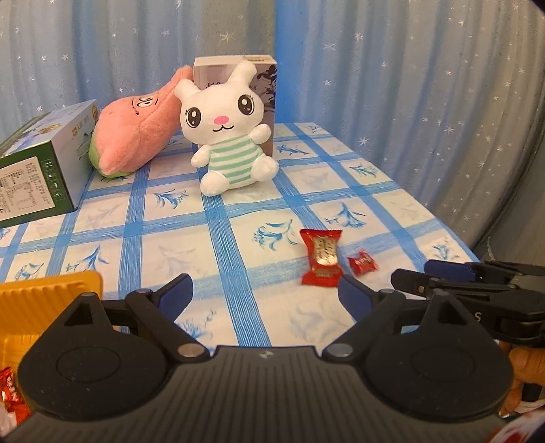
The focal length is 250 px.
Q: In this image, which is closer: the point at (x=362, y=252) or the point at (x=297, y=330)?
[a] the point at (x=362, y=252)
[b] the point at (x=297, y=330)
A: [b]
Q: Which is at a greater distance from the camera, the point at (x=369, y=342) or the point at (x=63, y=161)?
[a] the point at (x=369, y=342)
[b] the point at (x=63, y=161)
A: [b]
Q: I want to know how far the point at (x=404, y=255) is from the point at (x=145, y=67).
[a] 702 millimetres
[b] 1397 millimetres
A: [a]
